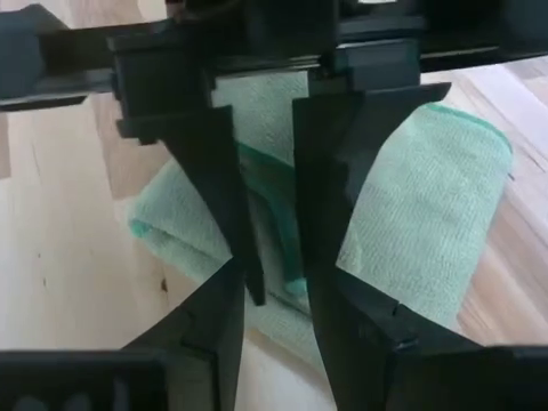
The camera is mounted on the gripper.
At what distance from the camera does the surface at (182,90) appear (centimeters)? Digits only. 9.8
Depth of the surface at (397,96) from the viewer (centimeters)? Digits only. 11.4
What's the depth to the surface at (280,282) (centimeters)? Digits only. 15.8
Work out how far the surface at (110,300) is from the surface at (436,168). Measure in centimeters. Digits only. 18.8
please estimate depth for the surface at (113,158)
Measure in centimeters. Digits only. 18.8
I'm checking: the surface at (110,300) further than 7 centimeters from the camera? yes
